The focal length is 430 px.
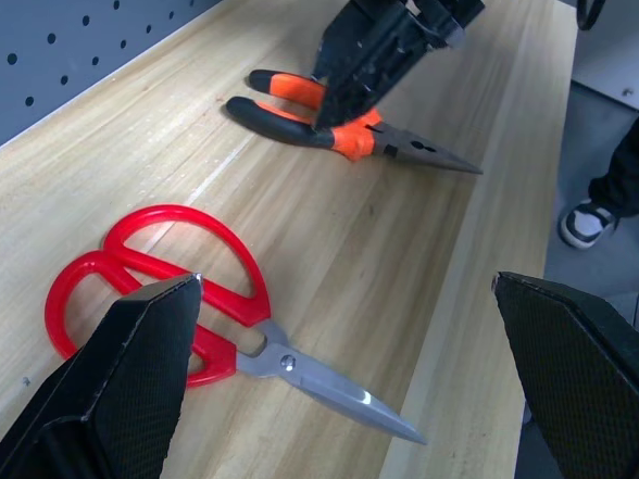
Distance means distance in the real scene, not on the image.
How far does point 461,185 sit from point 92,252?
0.699 feet

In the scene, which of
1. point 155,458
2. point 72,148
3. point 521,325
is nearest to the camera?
point 155,458

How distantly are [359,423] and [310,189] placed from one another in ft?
0.418

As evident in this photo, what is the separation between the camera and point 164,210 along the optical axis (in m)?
0.209

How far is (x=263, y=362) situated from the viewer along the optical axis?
0.178 metres

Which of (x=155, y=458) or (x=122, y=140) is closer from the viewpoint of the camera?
(x=155, y=458)

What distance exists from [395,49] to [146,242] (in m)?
0.163

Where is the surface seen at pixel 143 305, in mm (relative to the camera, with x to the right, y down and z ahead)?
(-32, 12, 77)

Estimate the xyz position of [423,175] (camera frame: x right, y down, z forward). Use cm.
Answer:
(6.5, -4.0, 27.1)

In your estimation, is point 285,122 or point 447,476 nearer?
point 447,476

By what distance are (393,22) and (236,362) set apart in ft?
0.605

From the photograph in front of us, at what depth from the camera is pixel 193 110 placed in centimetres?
26.1

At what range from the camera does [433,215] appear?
0.254 metres

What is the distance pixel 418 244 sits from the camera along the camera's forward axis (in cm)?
23.8

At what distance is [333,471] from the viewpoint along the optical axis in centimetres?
16.3

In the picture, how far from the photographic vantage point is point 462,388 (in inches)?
7.67

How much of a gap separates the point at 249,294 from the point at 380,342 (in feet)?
0.214

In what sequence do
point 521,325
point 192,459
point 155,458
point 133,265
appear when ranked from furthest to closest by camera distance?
1. point 133,265
2. point 192,459
3. point 521,325
4. point 155,458

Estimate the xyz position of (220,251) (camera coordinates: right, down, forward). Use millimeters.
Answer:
(-48, 6, 208)

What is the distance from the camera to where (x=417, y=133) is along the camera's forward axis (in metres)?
0.296

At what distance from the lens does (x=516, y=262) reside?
0.247 metres

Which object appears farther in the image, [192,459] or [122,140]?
[122,140]

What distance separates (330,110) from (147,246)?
129 millimetres
